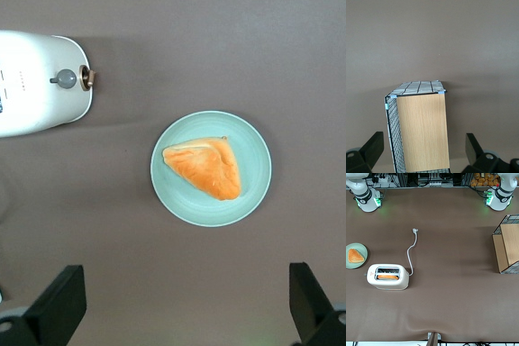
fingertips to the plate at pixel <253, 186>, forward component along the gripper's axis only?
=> 17.0 in in the pointing direction.
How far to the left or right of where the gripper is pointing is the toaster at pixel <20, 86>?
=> Roughly 8.6 in to the left for the toaster at pixel <20, 86>.
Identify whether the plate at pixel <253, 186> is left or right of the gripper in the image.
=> From what I can see, right.
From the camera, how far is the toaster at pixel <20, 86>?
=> Somewhere near 16.1 in.
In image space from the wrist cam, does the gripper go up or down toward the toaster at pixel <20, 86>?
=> Should be up.
